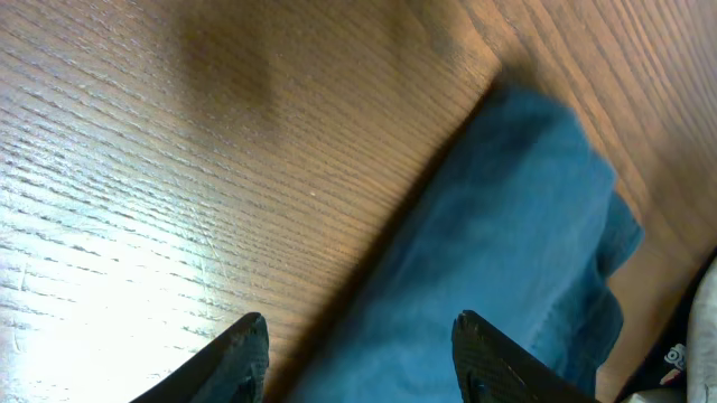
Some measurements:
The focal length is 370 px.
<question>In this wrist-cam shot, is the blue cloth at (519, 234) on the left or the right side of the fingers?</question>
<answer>Right, as far as I can tell.</answer>
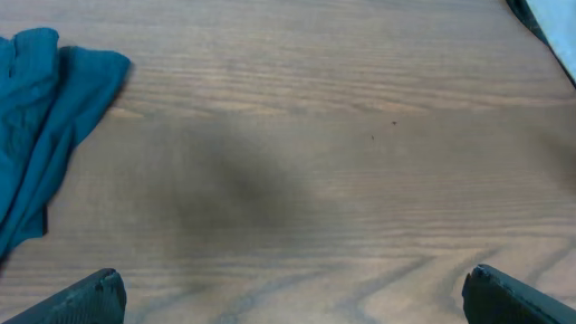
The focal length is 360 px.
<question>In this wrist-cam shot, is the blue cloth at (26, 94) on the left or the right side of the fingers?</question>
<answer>Left, as far as I can tell.</answer>
